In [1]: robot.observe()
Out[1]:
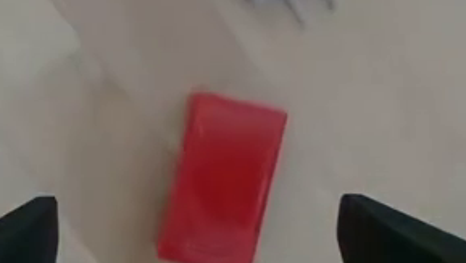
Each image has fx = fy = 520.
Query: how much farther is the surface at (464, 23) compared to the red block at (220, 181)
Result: 4 cm
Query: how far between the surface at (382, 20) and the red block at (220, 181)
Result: 9 cm
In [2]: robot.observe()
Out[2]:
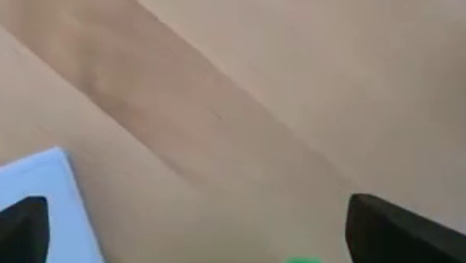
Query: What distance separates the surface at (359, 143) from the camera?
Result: 25 cm
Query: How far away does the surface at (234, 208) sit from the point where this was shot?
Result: 24 cm
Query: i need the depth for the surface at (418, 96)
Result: 26 cm
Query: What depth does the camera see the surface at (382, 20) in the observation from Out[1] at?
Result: 22 cm
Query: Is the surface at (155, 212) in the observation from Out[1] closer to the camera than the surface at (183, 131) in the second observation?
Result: yes
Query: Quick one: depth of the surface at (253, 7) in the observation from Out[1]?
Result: 21 cm
